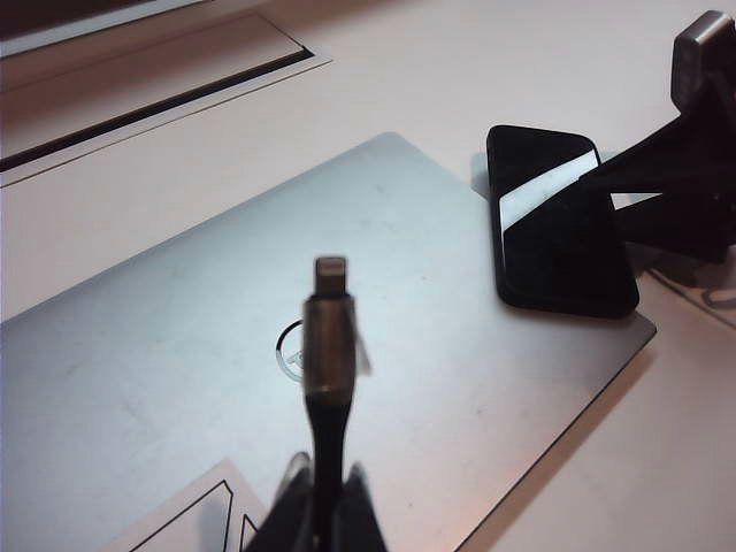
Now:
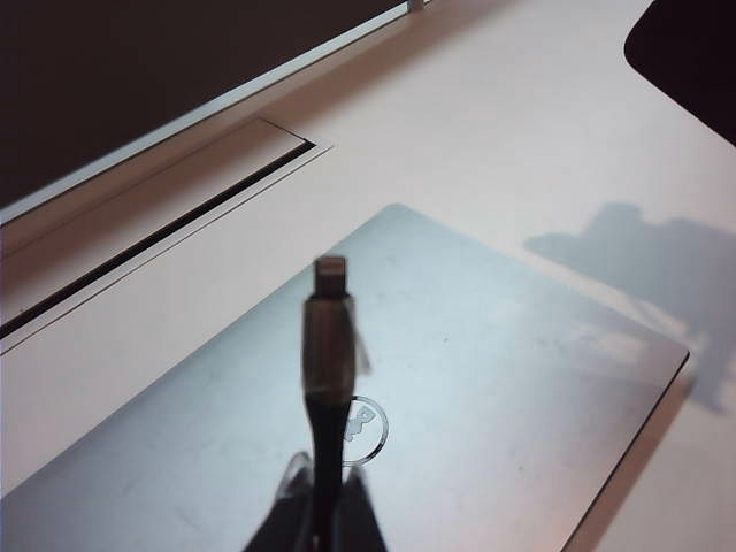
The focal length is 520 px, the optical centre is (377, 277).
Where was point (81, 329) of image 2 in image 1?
[33, 200]
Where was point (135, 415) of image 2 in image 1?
[86, 298]
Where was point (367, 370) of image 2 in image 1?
hidden
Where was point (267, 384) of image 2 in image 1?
[234, 290]
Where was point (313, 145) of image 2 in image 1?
[311, 54]
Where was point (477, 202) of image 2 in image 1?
[474, 149]
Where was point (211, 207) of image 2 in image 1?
[192, 98]
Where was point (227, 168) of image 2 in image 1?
[215, 60]
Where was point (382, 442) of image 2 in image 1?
hidden
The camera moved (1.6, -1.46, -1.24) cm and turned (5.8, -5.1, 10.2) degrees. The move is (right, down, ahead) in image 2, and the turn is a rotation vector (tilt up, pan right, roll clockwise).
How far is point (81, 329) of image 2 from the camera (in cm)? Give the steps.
Same point in image 1: (33, 200)
Lens distortion: small
With the camera's turn undone = (33, 200) rotated by (-5.8, 5.1, -10.2) degrees = (94, 310)
Shift in y = 310 - 329 = -19 px
Pixels from centre = 310 - 277 = 33 px
Depth = (focal length × move down - pixels from centre × move ahead) / shift = (520 × (-1.46) - 33 × (-1.24)) / (-19) = (-759.2 - (-40.92)) / (-19) = -718.28 / (-19) = 37.8 cm
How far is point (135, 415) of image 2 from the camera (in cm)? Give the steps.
Same point in image 1: (86, 298)
Lens distortion: small
With the camera's turn undone = (86, 298) rotated by (-5.8, 5.1, -10.2) degrees = (153, 395)
Shift in y = 395 - 415 = -20 px
Pixels from centre = 395 - 277 = 118 px
Depth = (focal length × move down - pixels from centre × move ahead) / shift = (520 × (-1.46) - 118 × (-1.24)) / (-20) = (-759.2 - (-146.32)) / (-20) = -612.88 / (-20) = 30.6 cm
